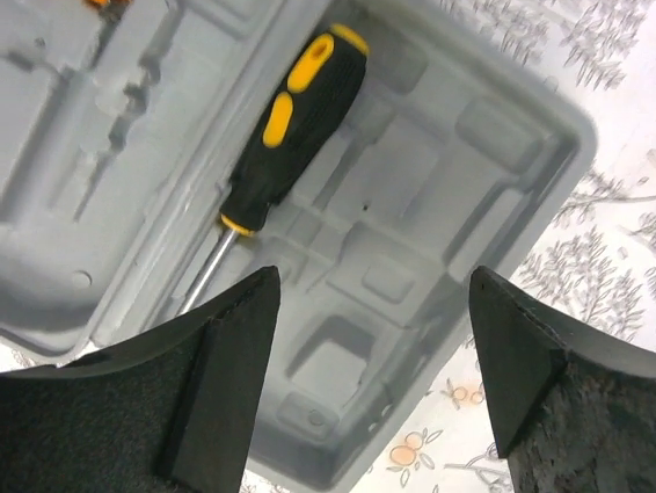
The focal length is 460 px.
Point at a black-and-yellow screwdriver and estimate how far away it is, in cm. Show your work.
Pixel: (290, 128)
Opposite edges: (241, 155), (290, 188)
Apparent size = √((290 - 241)² + (188 - 155)²) = 59 px
Actual size ≈ 2.2 cm
Distance from the camera = focal length × actual size / apparent size = 460 × 2.2 / 59 = 17.2 cm
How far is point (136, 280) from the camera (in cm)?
19.0
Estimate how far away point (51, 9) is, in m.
0.162
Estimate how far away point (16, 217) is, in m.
0.176
